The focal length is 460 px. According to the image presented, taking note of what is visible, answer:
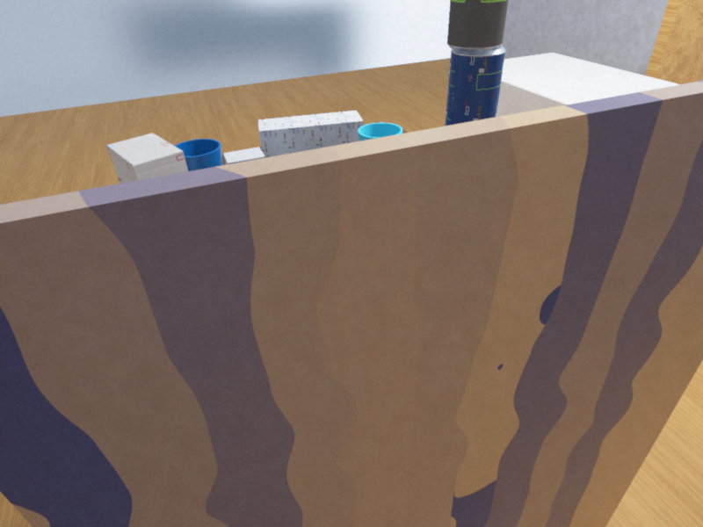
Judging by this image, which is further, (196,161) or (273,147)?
(273,147)

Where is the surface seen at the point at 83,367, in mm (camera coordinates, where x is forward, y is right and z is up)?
(244, -142, -55)

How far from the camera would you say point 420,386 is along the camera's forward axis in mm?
364

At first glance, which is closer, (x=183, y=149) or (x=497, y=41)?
(x=497, y=41)

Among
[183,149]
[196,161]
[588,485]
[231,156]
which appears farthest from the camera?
[231,156]

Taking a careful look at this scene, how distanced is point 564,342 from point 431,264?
190mm

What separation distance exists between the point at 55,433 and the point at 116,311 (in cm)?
9.1

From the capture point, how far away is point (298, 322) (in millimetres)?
282

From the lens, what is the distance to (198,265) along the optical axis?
0.236m

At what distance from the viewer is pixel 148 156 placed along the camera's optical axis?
1.922 ft

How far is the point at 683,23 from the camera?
204.0 centimetres

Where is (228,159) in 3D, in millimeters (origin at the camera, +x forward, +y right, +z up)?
(878, -234, 199)

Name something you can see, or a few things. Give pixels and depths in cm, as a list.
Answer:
- box (308, 132): 96.8 cm
- can (474, 85): 56.5 cm

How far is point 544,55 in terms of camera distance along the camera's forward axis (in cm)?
219.2

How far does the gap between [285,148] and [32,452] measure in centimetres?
80.0

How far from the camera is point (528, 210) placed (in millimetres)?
302

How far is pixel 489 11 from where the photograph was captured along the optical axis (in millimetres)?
516

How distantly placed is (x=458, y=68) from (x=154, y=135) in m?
0.424
